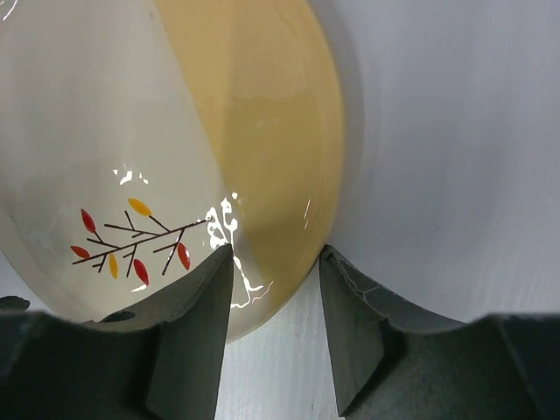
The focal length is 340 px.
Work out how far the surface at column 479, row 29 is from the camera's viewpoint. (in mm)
Around 119 mm.

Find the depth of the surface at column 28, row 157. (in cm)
Approximately 18.5 cm.

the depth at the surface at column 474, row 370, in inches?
1.5 in from the camera.

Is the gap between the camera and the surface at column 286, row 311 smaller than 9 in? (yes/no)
Yes

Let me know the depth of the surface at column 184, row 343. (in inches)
Estimated at 2.8 in.

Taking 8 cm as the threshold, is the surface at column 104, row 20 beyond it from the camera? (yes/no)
Yes

